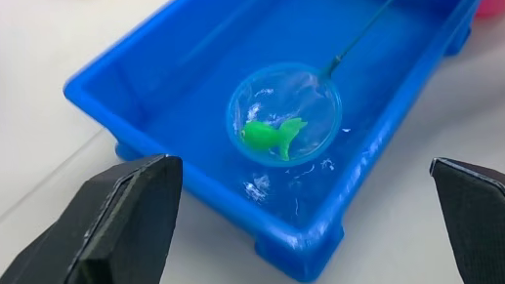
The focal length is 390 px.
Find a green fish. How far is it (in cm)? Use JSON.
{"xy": [259, 136], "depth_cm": 24.6}
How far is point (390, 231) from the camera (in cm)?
23.4
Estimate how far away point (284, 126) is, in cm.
25.3
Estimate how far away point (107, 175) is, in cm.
7.5
